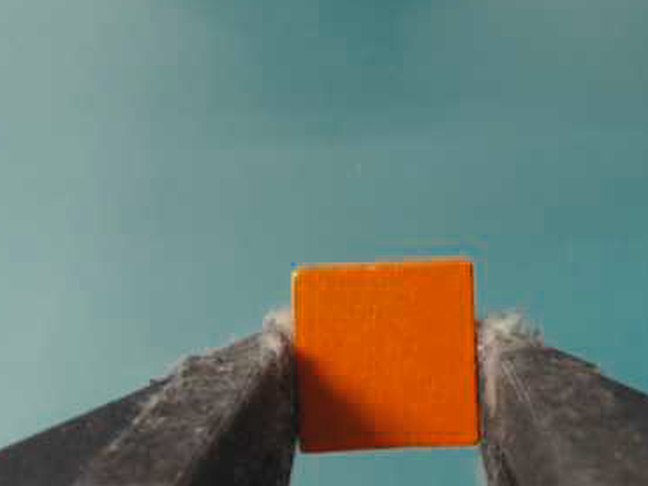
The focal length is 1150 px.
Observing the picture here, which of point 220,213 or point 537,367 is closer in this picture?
point 537,367

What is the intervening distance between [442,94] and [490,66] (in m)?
0.015

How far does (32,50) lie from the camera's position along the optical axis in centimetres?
31.9

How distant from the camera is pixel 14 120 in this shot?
312mm

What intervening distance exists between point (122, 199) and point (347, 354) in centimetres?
16.2

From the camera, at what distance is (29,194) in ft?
0.999

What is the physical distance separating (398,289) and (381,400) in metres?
0.015

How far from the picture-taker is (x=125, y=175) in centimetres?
30.5

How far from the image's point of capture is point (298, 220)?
298 millimetres

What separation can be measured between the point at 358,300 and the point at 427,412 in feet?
0.058

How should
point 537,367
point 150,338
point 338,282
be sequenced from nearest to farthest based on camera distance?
point 537,367
point 338,282
point 150,338

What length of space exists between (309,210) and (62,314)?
0.222ft

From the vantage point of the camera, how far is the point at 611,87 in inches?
12.00

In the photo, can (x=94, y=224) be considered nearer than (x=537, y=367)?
No

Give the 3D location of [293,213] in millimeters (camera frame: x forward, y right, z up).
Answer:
(298, -8, 7)

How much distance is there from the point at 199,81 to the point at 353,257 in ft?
0.213

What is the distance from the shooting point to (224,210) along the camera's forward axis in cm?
30.0

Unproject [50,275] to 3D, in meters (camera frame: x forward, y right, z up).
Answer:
(0.296, -0.070, -0.008)

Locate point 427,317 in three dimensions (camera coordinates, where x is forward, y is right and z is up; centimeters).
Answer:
(15.2, 1.4, -1.0)

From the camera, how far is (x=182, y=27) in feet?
1.043

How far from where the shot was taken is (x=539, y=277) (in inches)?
11.37

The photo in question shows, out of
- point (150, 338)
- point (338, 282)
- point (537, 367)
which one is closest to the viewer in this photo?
point (537, 367)
